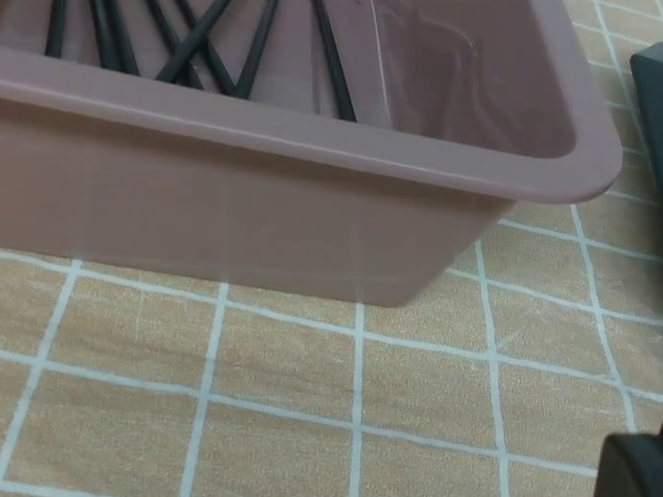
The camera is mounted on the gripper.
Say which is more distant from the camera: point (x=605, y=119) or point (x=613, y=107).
point (x=613, y=107)
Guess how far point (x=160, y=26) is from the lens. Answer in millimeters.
376
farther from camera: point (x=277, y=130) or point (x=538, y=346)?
point (x=538, y=346)
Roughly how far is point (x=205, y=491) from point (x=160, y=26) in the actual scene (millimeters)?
220
